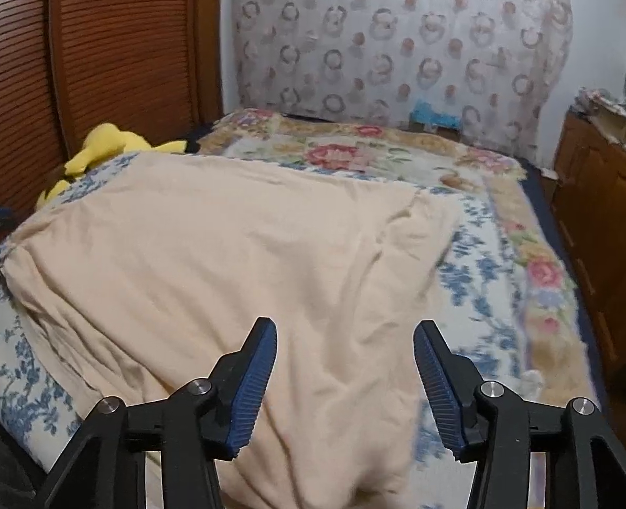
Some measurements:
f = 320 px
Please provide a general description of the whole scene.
A plain, light peach cloth is spread over bedding with floral patterns, and the two dark fingers of a gripper extend into view from the bottom. A yellow plush toy lies towards the left, near brown louvred panelling. A pale curtain with a ring pattern hangs in the background, and brown wooden furniture stands on the right.
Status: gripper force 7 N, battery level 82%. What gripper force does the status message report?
The reported force is 7 N.
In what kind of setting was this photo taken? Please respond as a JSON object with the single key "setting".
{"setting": "bedroom"}
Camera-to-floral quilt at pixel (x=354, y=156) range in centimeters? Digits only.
120.2
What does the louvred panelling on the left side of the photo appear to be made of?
The louvred panelling appears to be made of brown wood.
